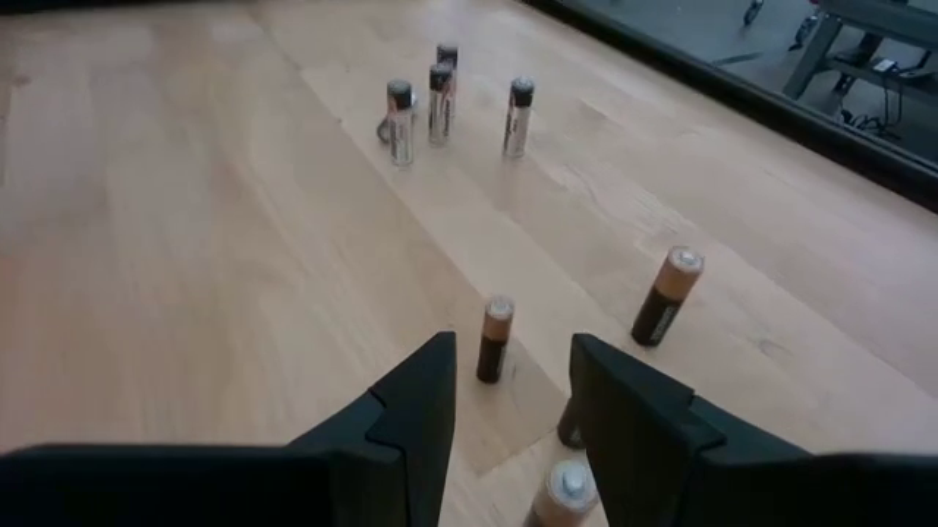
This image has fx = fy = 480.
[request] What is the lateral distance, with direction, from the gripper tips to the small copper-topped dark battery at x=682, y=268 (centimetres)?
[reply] right by 6.6
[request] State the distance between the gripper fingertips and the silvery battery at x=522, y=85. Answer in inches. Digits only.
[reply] 8.2
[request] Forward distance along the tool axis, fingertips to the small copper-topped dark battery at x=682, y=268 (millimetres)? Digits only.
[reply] 67
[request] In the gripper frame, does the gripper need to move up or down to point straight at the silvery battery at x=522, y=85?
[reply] up
